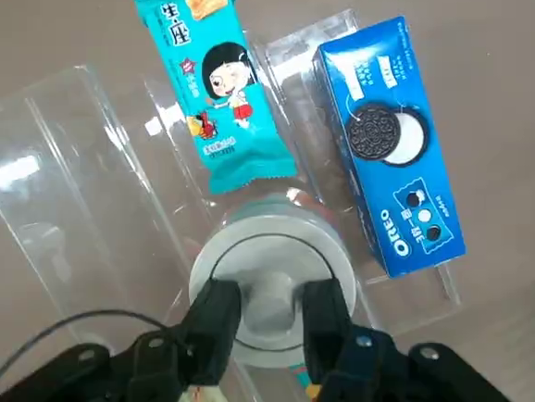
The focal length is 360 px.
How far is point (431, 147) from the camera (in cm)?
25.0
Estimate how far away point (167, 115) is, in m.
0.32
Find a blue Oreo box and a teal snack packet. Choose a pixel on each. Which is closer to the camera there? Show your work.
Blue Oreo box: at (366, 69), depth ≈ 24.0 cm
Teal snack packet: at (187, 12), depth ≈ 19.2 cm
Depths: 19.2 < 24.0
Closer: teal snack packet
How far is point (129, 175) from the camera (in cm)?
32.4
